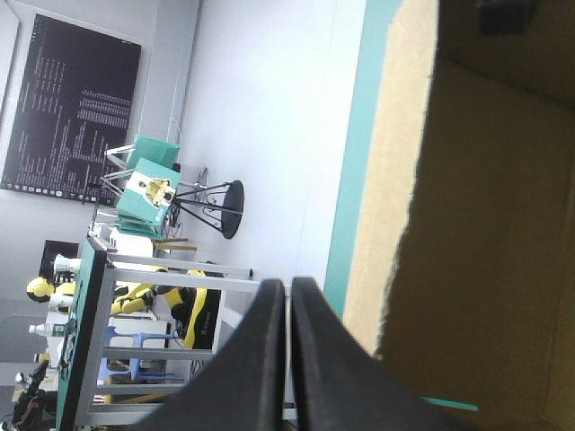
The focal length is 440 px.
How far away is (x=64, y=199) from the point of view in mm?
5601

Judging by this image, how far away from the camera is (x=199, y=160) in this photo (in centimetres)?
510.9

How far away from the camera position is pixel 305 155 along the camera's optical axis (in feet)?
9.66

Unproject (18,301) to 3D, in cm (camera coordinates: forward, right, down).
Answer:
(521.5, -308.4, 125.5)

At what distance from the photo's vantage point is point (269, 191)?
334.9 cm

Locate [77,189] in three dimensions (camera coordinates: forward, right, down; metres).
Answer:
(5.678, -2.617, -0.055)

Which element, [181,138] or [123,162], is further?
[181,138]

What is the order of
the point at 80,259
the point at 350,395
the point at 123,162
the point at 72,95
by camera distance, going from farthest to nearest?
the point at 72,95, the point at 123,162, the point at 80,259, the point at 350,395

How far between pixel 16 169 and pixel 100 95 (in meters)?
1.34

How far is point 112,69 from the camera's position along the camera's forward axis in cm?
582.0

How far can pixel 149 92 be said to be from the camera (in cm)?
598.1

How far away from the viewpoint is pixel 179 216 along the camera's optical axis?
18.194 feet

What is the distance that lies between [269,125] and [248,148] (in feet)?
1.35

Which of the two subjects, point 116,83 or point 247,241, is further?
point 116,83

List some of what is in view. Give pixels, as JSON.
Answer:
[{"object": "box wall", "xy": [485, 225]}]

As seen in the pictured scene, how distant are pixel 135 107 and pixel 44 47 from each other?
1239mm

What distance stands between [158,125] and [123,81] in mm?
704

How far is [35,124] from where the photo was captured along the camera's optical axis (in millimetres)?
5510
